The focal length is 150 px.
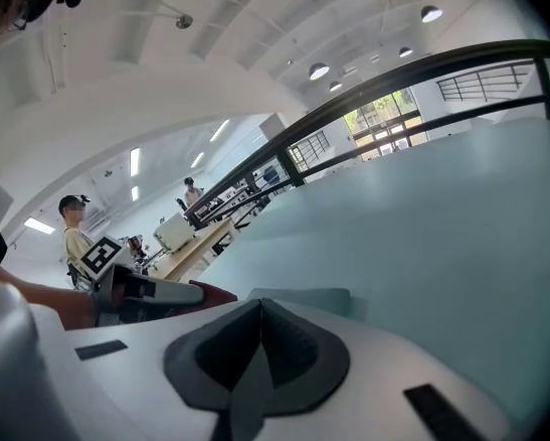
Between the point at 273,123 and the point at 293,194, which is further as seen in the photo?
the point at 273,123

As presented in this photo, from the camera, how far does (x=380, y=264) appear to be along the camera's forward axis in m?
0.168

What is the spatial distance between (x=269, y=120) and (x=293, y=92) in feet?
6.430

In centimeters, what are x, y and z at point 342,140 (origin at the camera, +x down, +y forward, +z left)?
(-350.2, 599.7, -300.4)

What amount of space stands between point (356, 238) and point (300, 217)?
193 mm

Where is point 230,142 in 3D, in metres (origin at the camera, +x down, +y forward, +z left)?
(-2.980, 5.225, 1.644)

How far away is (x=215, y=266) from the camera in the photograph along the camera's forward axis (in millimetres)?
432

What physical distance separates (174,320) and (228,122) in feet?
18.754

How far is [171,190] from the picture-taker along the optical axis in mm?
4874

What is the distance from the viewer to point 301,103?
5324mm

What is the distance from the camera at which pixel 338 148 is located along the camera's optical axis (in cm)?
624.8

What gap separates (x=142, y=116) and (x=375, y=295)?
2.620 metres

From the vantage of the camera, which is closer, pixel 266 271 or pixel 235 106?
pixel 266 271

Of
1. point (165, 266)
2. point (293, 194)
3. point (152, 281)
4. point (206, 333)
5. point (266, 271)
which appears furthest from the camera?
point (165, 266)

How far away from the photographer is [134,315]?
0.413 feet

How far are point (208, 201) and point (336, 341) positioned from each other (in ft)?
4.839

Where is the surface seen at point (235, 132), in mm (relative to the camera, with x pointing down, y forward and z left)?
(-3270, 5016, 1406)

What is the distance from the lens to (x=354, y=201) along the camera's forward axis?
1.077ft

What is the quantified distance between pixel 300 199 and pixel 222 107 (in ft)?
9.808

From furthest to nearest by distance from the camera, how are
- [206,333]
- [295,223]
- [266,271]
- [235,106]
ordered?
[235,106] > [295,223] > [266,271] > [206,333]

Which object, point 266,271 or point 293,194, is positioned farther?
point 293,194

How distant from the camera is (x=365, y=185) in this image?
364 mm

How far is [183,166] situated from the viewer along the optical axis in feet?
15.938
